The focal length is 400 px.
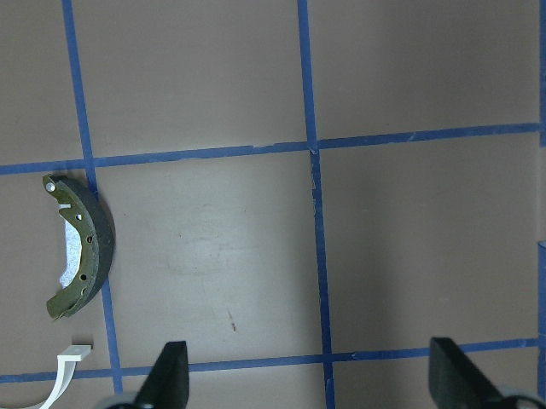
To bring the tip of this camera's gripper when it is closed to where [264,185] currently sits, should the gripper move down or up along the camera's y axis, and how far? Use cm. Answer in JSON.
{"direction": "up", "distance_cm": 8.0}

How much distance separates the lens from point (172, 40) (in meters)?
0.407

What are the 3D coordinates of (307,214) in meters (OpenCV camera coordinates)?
(0.035, 0.009, 0.428)

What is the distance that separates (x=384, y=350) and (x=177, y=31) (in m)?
0.411

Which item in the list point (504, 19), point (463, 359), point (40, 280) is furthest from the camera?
point (40, 280)

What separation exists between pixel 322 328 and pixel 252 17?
341 millimetres

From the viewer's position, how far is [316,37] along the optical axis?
1.328ft

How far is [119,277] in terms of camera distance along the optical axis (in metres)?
0.439

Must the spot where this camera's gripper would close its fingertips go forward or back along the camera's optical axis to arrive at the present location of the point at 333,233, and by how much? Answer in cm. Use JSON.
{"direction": "forward", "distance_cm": 27.0}

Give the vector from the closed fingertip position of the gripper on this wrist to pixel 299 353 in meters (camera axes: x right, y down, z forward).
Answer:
(0.014, 0.109, 0.287)

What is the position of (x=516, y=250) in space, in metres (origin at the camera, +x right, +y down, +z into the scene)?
(0.262, 0.048, 0.430)

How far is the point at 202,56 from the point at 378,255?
11.07 inches

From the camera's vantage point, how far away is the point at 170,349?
13.6 cm

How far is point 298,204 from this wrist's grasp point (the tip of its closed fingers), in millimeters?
273

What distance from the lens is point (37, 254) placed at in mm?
437

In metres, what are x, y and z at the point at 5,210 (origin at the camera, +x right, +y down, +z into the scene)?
(-0.295, 0.004, 0.431)

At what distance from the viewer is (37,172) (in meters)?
0.426

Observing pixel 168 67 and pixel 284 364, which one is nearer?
pixel 168 67

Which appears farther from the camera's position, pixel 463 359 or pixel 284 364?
pixel 284 364

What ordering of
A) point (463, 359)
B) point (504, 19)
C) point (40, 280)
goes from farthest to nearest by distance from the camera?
point (40, 280), point (504, 19), point (463, 359)

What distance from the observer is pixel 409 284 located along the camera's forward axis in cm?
43.6

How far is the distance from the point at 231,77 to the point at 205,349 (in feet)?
0.986

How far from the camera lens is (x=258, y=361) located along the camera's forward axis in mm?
449

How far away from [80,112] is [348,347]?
387mm

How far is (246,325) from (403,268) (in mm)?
185

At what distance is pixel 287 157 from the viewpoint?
420 millimetres
